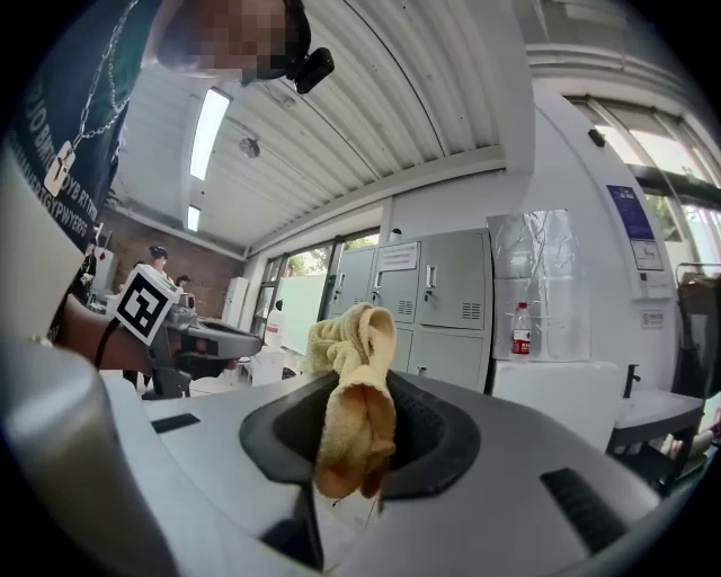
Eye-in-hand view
> From where this photo was taken, how far away is the spot at pixel (x=353, y=234)?
A) 4.4 m
B) 2.4 m
B
> Camera distance of the spot at pixel (x=366, y=239)?
A) 1.5 m
B) 1.0 m
C) 2.2 m
D) 0.7 m
C
> How much distance separates the camera from the spot at pixel (x=287, y=135)?
A) 2.2 m
B) 1.3 m
B
> Depth to the spot at pixel (x=358, y=197), please.
A) 3.0 m
B) 1.9 m
B
> Does the spot at pixel (x=454, y=262) sit beyond the 0.44 m mark from the camera?
A) Yes
B) No
A
